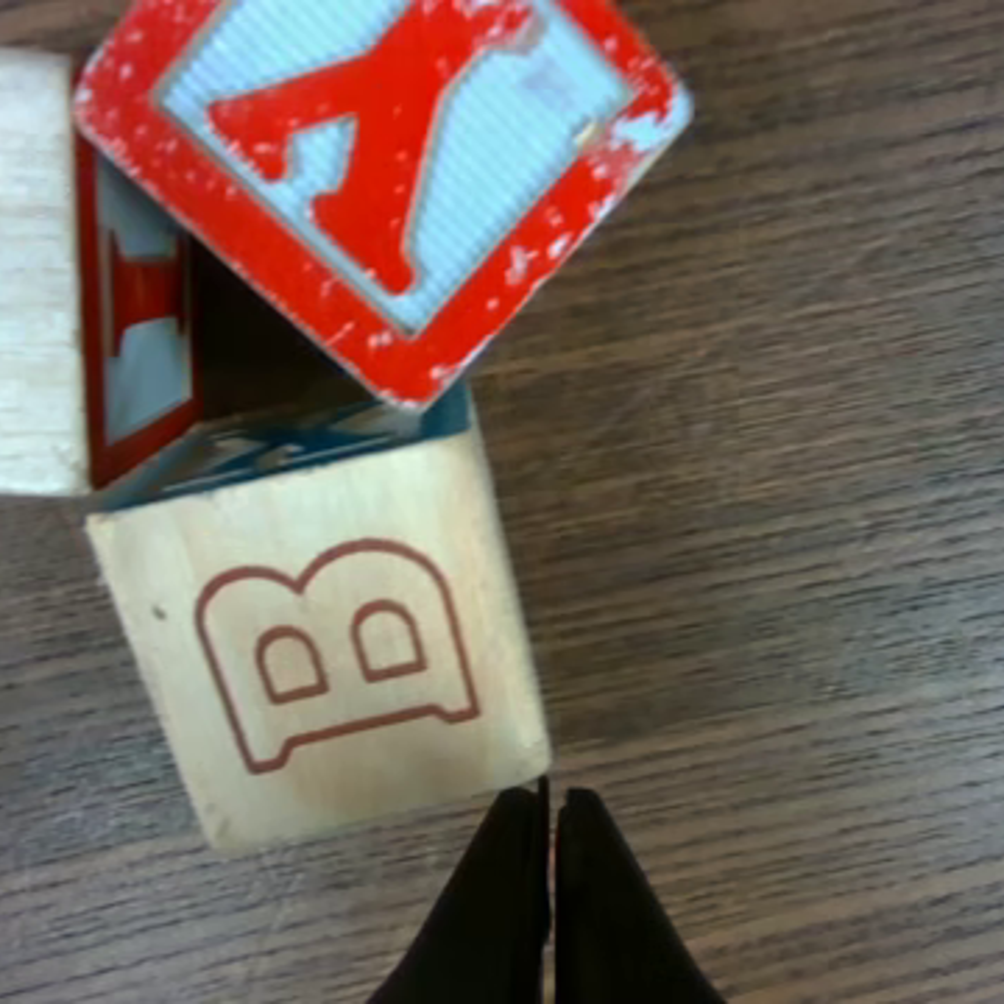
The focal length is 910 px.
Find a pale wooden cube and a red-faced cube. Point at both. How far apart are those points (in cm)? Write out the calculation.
Pale wooden cube: at (310, 584), depth ≈ 6.8 cm
Red-faced cube: at (389, 143), depth ≈ 6.0 cm
Gap across the image ≈ 3.1 cm
Depth gap = 6.8 - 6.0 = 0.8 cm
Straight-line distance = sqrt(gap across the image^2 + depth gap^2) = sqrt(3.1^2 + 0.8^2) = 3.2 cm
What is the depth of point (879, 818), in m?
0.115
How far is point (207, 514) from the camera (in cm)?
6.5
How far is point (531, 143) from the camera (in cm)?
6.1
